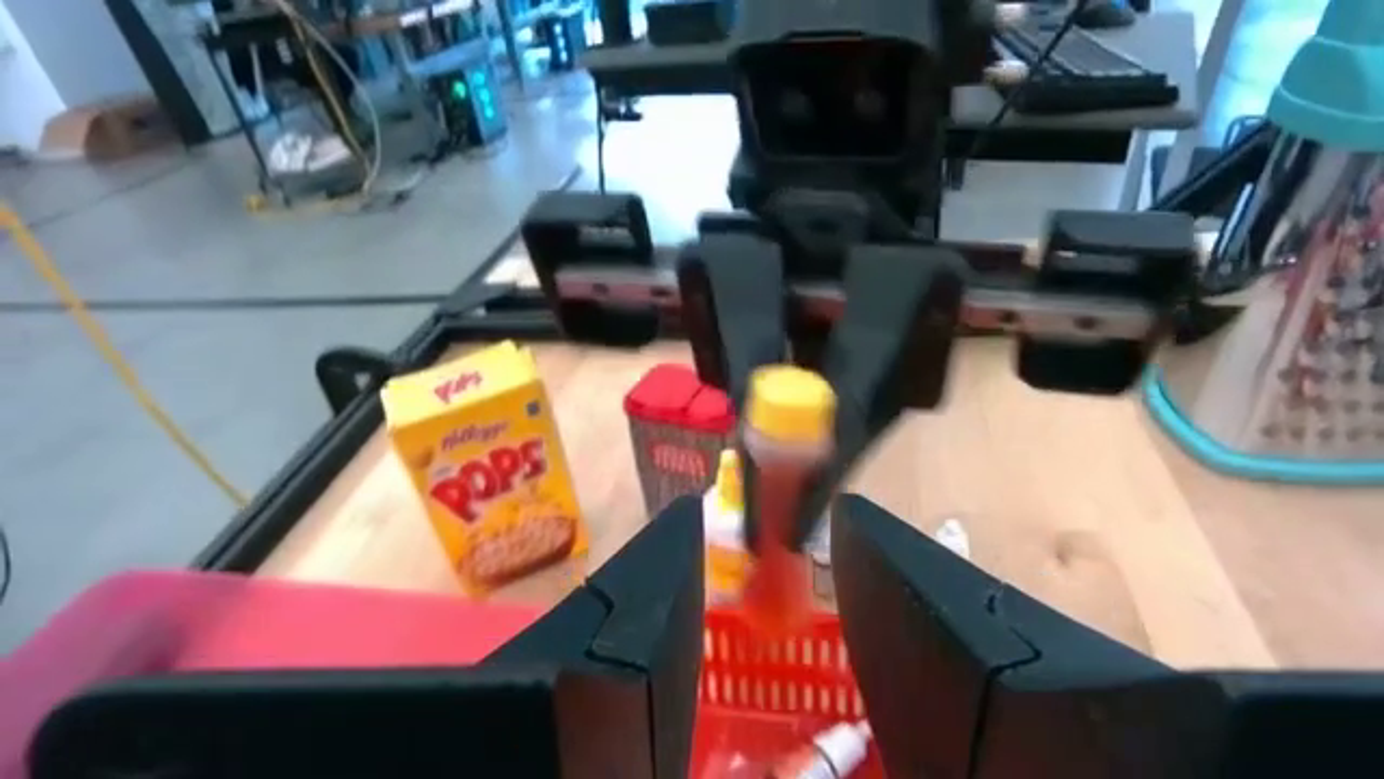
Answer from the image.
Judged by actual dimensions rather than image size, the smaller of the yellow cap near (790, 407) and the yellow cereal box near (468, 414) is the yellow cap.
Relative to the yellow cap near (790, 407), the yellow cereal box near (468, 414) is on the left in the image.
Carrying the yellow cereal box near (468, 414) to the orange basket near (775, 689) means a horizontal move to the right in the frame.
Along the image's vertical axis, the orange basket near (775, 689) is displaced from the yellow cap near (790, 407) in this direction: down.
The way the orange basket near (775, 689) must go, vertically in the frame, to land at the yellow cereal box near (468, 414) is up.
